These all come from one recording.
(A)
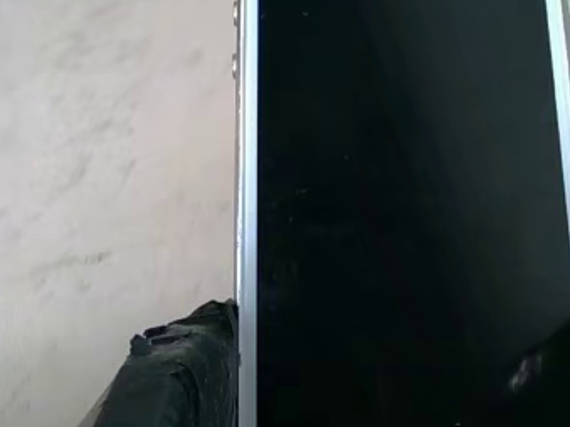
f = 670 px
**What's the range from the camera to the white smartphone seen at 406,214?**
4.1 in

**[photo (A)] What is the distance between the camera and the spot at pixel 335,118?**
4.3 in

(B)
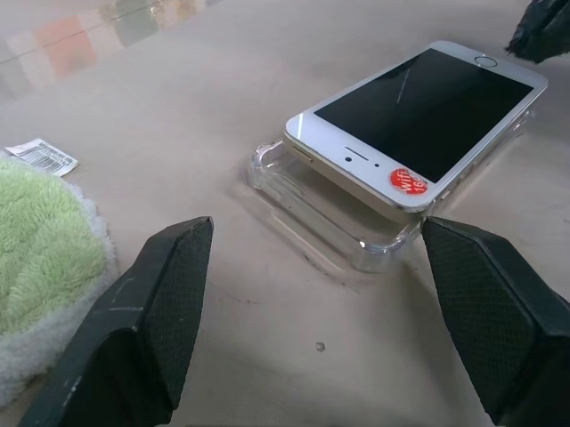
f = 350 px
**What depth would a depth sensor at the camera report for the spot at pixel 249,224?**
4.4 in

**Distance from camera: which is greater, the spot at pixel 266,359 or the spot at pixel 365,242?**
The spot at pixel 365,242

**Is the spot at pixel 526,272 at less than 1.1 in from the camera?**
No

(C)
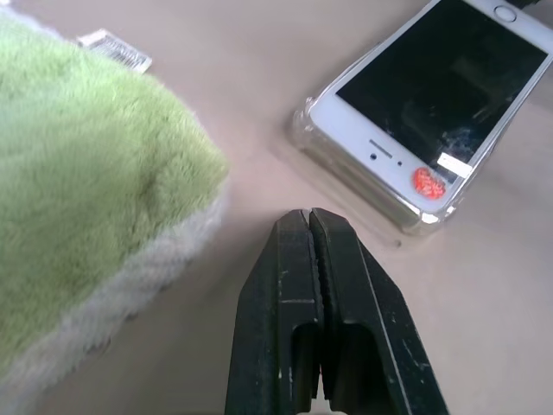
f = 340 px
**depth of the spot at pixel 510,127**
5.5 in

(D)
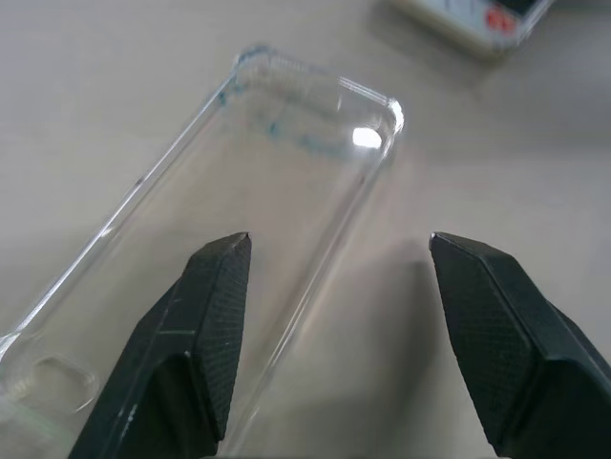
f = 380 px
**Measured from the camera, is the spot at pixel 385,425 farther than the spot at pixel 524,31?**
No

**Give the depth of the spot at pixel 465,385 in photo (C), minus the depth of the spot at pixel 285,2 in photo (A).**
-0.9 in

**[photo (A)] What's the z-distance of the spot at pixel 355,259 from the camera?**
4.0 in

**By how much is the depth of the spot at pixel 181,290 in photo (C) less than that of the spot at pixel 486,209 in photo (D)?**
1.0 in

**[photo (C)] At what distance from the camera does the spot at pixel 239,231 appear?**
3.8 in

